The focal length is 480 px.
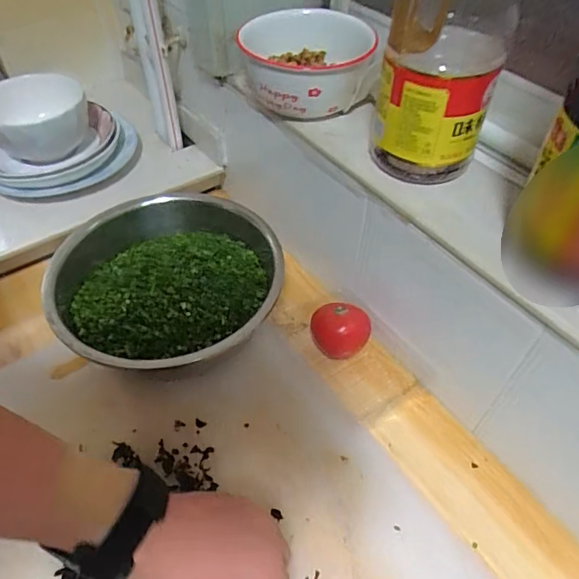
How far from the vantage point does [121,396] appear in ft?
1.698

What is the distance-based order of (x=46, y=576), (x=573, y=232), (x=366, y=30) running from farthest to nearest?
(x=366, y=30) → (x=46, y=576) → (x=573, y=232)

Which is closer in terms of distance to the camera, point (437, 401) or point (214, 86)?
point (437, 401)

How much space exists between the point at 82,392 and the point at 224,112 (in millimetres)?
425

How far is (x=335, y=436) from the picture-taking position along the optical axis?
0.480m

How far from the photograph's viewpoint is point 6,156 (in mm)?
678

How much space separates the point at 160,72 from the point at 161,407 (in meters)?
0.494

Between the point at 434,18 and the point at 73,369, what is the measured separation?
0.500 metres

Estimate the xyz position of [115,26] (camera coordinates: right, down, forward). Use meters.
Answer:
(-0.301, -0.456, 0.822)

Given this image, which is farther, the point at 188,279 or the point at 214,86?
the point at 214,86

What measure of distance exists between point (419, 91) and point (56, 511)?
38.2 cm

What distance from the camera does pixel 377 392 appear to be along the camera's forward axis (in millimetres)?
533

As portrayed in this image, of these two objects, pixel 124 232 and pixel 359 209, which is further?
pixel 124 232

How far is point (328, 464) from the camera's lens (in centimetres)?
46.6

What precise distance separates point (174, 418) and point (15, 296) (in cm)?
29.4

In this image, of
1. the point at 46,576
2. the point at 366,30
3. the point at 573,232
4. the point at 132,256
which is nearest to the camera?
the point at 573,232

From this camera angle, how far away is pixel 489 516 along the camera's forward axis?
448mm

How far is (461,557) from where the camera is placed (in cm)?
42.2

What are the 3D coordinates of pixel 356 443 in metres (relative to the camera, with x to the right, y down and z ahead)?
(0.067, 0.155, 0.476)

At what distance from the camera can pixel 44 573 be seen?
40.7 cm

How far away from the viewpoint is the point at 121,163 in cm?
69.3

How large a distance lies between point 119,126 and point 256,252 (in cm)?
32.8

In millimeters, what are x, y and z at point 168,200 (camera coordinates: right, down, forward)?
(-153, -112, 601)
